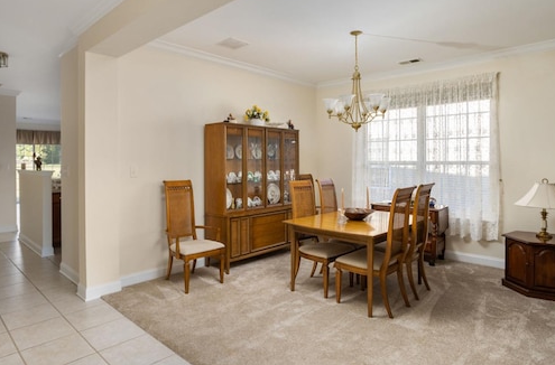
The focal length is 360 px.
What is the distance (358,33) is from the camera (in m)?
3.65

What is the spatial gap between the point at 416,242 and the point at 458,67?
2.56 meters

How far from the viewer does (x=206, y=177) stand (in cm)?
442

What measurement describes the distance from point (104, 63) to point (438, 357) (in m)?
3.69

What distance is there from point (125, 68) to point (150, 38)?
87cm

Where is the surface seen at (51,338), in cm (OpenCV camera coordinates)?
(-168, 116, 254)

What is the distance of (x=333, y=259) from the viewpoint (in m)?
3.48

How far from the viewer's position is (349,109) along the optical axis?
395 centimetres

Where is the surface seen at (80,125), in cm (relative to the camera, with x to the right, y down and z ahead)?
(-192, -55, 330)

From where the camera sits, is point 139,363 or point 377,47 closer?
point 139,363

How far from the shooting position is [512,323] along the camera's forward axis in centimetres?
307

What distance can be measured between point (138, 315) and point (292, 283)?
149 cm

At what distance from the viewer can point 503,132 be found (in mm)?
4523

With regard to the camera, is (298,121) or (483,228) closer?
(483,228)

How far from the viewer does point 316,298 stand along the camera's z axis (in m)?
3.47

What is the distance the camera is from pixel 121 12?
2.63 m

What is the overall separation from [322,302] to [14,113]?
6.44 meters

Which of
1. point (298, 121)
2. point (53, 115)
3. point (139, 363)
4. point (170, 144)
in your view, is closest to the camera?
point (139, 363)

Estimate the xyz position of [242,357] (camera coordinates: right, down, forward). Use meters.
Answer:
(-0.24, 1.17, 2.40)

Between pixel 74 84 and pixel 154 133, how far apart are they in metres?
0.96

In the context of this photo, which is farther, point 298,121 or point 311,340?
point 298,121

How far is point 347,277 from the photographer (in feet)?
13.8

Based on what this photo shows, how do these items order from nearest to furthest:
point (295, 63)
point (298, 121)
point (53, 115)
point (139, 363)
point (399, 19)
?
1. point (139, 363)
2. point (399, 19)
3. point (295, 63)
4. point (298, 121)
5. point (53, 115)
